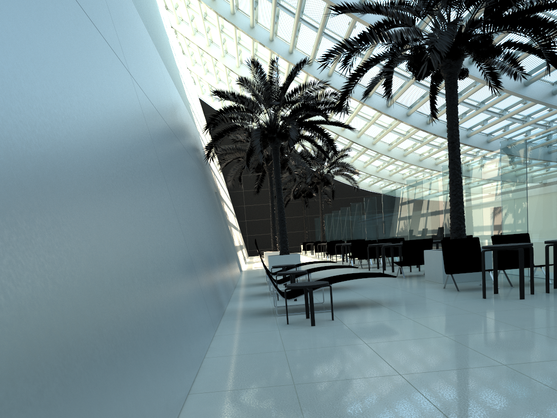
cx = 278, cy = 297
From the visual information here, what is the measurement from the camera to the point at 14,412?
139cm

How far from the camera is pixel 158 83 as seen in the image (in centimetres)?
879

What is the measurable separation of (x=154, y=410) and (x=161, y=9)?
71.4 feet

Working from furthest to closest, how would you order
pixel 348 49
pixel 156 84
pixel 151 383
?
pixel 348 49 > pixel 156 84 > pixel 151 383

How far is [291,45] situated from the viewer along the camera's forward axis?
19.5 metres

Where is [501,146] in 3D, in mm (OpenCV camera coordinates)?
(4261, -2890, 9071)

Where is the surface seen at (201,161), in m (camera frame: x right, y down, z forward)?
(-2.38, -4.21, 14.69)

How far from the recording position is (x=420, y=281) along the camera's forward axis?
10187 mm

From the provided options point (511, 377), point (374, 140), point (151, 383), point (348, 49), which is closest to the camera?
point (151, 383)

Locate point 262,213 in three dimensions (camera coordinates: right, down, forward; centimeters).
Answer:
(-134, -696, 3949)

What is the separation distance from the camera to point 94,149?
3.09 meters

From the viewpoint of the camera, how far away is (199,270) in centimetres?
635

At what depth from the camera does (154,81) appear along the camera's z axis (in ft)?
26.9

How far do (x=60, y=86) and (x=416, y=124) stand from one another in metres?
20.5

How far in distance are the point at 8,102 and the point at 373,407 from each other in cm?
252

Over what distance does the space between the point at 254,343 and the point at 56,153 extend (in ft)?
10.5

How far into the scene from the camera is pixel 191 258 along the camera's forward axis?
5.98 metres

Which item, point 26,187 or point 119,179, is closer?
point 26,187

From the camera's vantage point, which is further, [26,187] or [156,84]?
[156,84]

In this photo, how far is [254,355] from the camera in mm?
4663

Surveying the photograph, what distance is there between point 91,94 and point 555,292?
22.2 ft

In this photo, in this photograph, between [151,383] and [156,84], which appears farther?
[156,84]

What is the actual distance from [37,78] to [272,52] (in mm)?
20287
